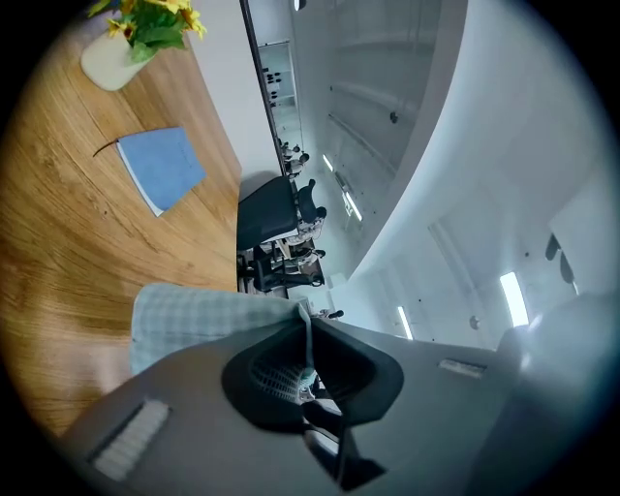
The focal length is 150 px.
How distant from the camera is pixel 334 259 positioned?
15.052 ft

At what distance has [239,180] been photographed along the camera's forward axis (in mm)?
652

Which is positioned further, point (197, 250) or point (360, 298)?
point (360, 298)

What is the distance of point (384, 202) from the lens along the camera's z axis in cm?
170.4

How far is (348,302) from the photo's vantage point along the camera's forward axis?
13.514ft

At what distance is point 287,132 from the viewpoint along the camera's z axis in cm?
450.8

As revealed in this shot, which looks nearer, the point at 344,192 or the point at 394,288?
the point at 394,288

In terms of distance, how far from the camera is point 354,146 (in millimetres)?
3682

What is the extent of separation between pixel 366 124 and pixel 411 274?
12.614 ft

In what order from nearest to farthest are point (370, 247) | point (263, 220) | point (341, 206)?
1. point (263, 220)
2. point (370, 247)
3. point (341, 206)

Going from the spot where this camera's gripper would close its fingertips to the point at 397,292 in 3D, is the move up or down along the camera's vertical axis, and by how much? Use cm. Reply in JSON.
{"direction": "down", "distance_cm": 125.6}

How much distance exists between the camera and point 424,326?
2738mm

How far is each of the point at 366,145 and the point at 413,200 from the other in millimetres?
2642

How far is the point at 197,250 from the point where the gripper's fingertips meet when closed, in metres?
0.314

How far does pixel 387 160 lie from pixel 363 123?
130.0 cm

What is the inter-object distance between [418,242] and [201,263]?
3.468 m

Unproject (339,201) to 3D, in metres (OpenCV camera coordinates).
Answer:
(1.041, -1.555, 4.946)

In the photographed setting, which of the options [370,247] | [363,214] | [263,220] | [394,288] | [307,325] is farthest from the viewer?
[363,214]

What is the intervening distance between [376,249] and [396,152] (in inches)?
79.04

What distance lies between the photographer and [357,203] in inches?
172.60

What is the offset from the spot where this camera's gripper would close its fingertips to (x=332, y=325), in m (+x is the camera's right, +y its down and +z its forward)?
(0.008, 0.001, -0.018)

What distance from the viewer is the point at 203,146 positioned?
342 mm

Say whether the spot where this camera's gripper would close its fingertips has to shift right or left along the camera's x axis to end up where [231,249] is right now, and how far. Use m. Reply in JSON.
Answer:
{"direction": "left", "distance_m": 0.269}

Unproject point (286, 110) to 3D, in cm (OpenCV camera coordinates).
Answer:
(-79.9, -459.3, 386.4)

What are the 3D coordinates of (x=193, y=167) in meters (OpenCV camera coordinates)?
(-0.293, -0.199, 0.283)

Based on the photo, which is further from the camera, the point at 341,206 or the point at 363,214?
the point at 341,206

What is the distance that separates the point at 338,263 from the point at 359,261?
4.847ft
